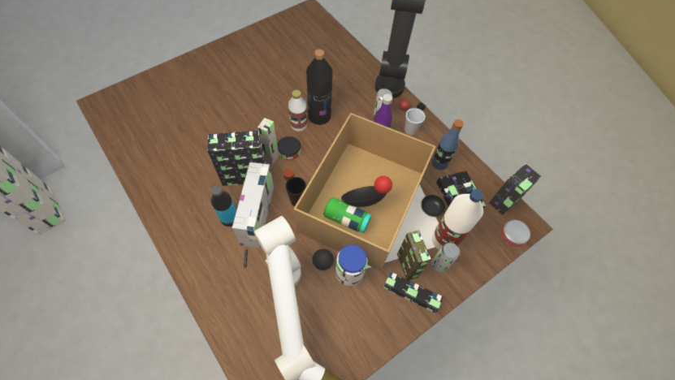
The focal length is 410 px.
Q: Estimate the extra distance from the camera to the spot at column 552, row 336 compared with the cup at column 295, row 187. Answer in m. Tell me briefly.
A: Estimated 0.74 m.
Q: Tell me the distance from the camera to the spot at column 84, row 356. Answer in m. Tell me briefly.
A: Estimated at 1.96 m.
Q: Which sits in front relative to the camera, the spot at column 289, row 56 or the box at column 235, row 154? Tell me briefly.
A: Going with the box at column 235, row 154.
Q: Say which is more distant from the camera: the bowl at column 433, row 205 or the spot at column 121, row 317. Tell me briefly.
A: That would be the spot at column 121, row 317.
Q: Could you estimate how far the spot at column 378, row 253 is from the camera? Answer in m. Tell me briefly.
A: The spot at column 378, row 253 sits about 1.17 m away.
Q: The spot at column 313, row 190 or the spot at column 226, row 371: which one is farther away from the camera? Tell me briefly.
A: The spot at column 313, row 190 lies farther out.
